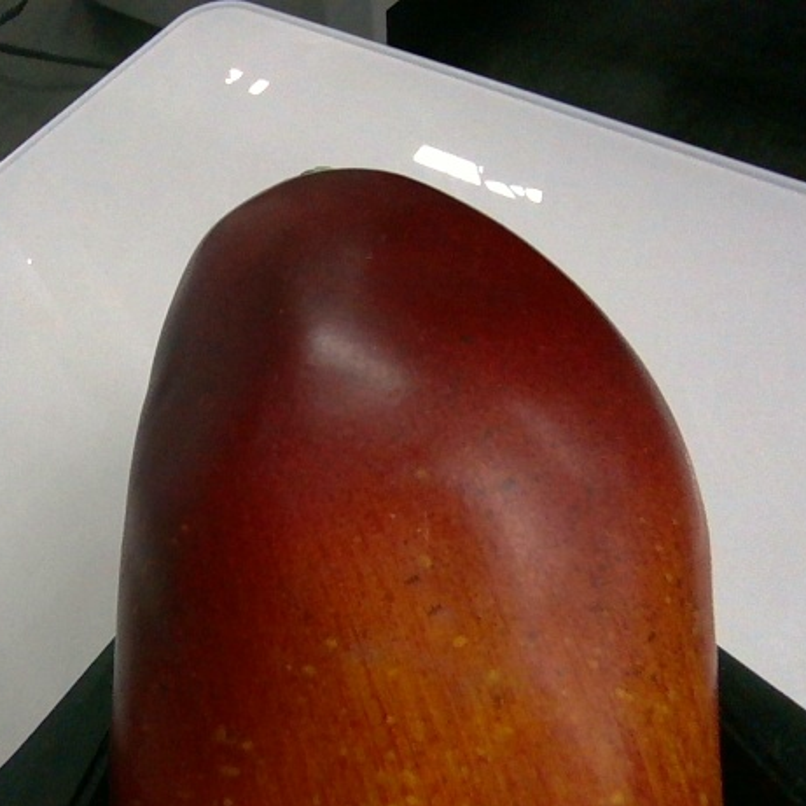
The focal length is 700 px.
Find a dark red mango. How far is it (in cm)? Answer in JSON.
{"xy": [415, 612], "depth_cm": 5.8}
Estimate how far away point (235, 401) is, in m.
0.067
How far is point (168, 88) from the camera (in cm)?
23.7
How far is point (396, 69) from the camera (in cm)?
21.8
